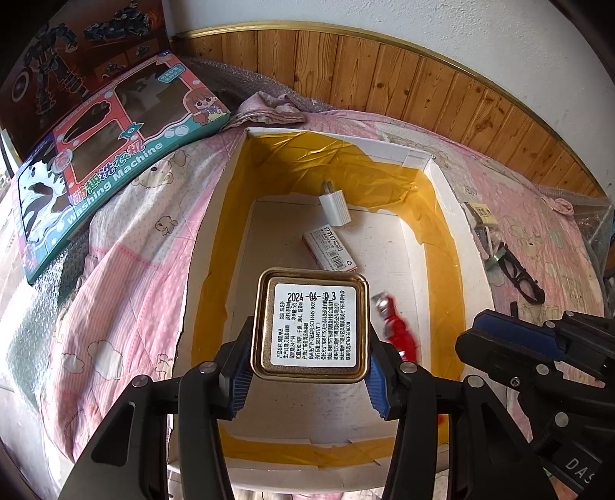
Report the point-to-point distance between the square gold tin located at (312, 327) and the open white box located at (446, 200).
Answer:
Somewhere around 8.4 inches.
what depth is the open white box located at (446, 200) at
Answer:
Its depth is about 8.5 inches.
Any idea how far the surface at (435, 382) is from the surface at (418, 304)?
Answer:
Roughly 8.9 inches in a straight line.
From the viewpoint of this shot, is the square gold tin located at (312, 327) under 2 inches away?
Answer:
No
What's the camera's distance to the surface at (435, 382)?
Answer:
Close to 2.6 inches.
